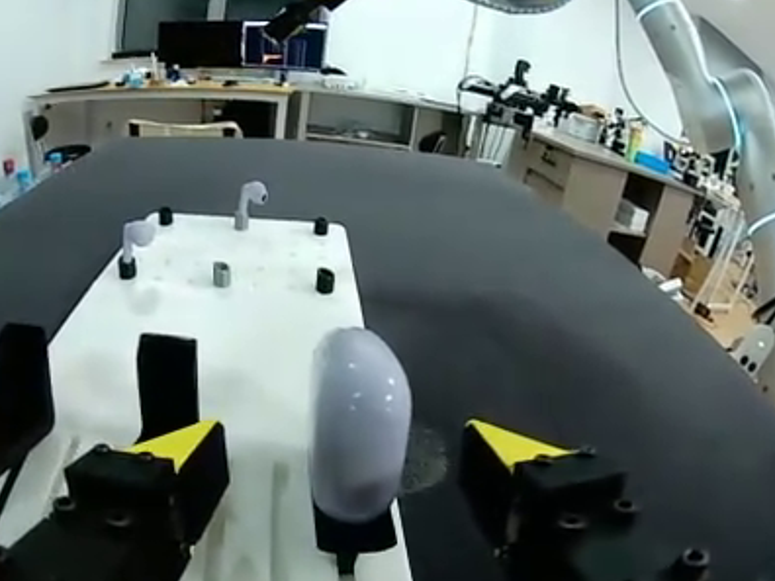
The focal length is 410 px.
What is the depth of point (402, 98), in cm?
217.1
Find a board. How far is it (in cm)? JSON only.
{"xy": [235, 308], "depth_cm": 21.5}
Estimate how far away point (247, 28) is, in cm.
215.0
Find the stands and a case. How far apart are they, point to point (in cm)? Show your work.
Stands: pixel (169, 384), depth ~ 12.4 cm
Case: pixel (357, 417), depth ~ 8.9 cm
Gap in the image plane ~ 6.1 cm
Depth gap = 12.4 - 8.9 = 3.5 cm
Total distance = sqrt(gap in the image plane**2 + depth gap**2) = sqrt(6.1**2 + 3.5**2) = 7.0 cm
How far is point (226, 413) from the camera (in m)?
0.151
